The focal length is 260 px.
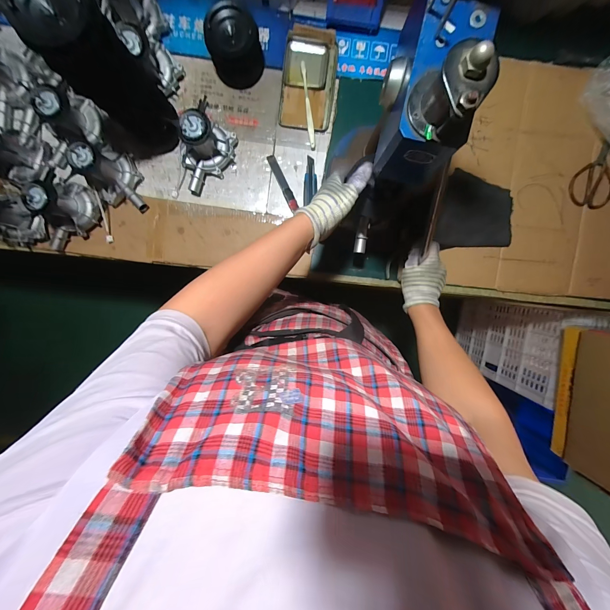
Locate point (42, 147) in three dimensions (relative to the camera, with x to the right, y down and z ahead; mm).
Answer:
(-583, -350, 582)

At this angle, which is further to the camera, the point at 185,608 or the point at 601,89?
the point at 601,89

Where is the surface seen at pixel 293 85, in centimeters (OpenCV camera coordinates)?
(-2.6, -50.2, 59.7)

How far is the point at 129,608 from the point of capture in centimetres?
9.8

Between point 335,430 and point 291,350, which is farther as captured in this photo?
point 291,350

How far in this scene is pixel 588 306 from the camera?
0.672 m

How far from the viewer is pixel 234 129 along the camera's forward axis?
0.608 m

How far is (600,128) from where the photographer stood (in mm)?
613

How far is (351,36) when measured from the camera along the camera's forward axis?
1.963ft

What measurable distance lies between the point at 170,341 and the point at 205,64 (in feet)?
2.246

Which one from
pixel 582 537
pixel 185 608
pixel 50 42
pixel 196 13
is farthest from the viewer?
pixel 196 13

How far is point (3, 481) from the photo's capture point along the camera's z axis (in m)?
0.132

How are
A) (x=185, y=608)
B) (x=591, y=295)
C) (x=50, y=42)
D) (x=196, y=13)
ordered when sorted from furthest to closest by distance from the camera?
(x=591, y=295), (x=196, y=13), (x=50, y=42), (x=185, y=608)

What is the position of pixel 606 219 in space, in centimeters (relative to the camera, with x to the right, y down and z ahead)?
(73.3, -20.8, 63.7)

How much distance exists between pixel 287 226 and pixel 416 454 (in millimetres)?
289

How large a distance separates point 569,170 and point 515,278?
10.84 inches

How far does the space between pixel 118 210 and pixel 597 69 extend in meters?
1.148

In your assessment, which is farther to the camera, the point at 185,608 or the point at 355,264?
the point at 355,264

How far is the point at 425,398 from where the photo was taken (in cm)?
22.0

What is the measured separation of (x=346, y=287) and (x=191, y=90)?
2.199 feet

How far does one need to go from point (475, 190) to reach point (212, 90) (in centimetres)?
65.1

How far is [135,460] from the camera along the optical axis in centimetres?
13.2

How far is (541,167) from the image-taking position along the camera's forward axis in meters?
0.623
